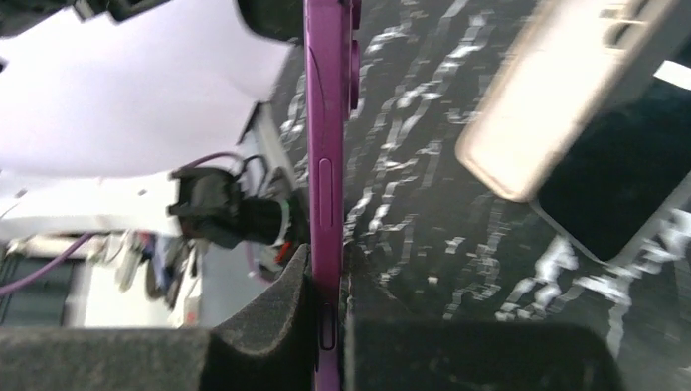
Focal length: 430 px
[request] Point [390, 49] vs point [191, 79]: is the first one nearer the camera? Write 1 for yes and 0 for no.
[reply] 1
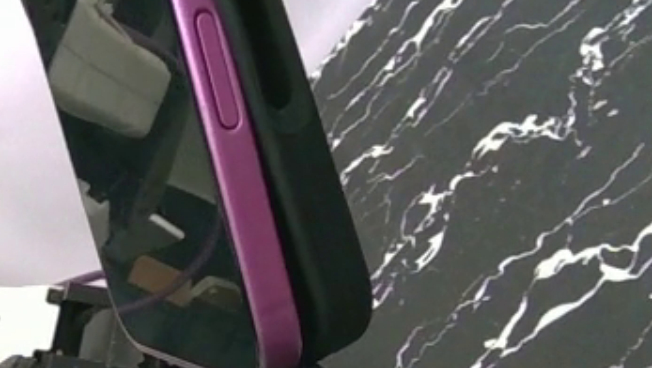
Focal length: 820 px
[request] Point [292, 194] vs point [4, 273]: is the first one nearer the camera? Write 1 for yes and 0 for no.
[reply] 1
